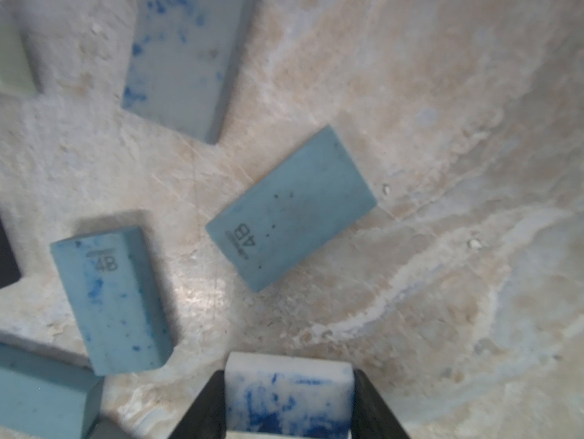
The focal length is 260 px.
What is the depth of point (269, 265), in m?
0.079
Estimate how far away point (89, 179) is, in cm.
8.4
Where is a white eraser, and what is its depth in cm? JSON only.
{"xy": [285, 395], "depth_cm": 8.6}
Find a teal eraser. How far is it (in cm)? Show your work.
Pixel: (103, 263)
Edges: (94, 233), (132, 372)
Size in pixels = sqrt((132 - 94)^2 + (372 - 233)^2) = 144 px
Actual size ≈ 4.4 cm
Depth = focal length * actual size / size in pixels = 260 * 4.4 / 144 = 7.9 cm
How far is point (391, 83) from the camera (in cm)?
7.5
